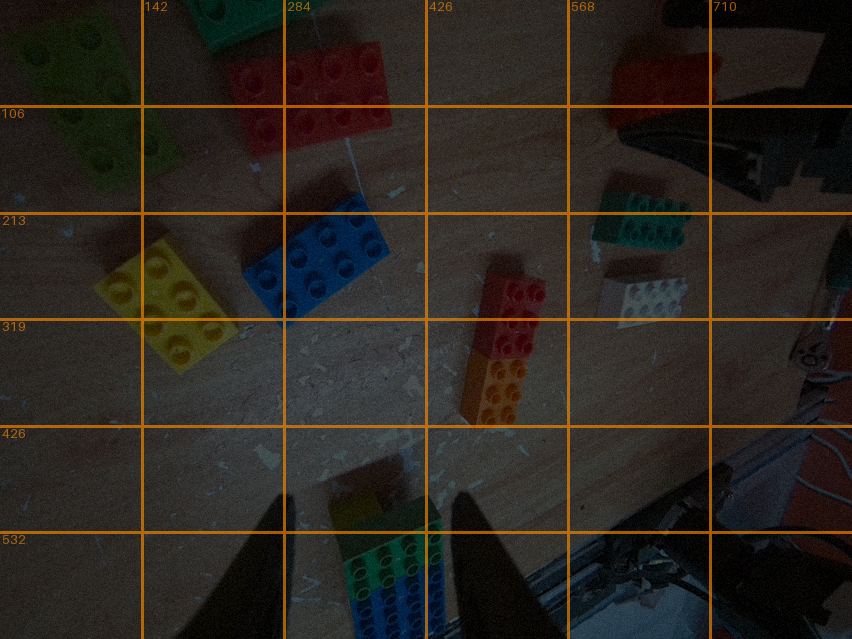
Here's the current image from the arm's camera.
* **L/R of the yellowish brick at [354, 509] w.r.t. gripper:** Left.
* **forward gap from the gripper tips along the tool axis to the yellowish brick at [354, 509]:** 90 mm.
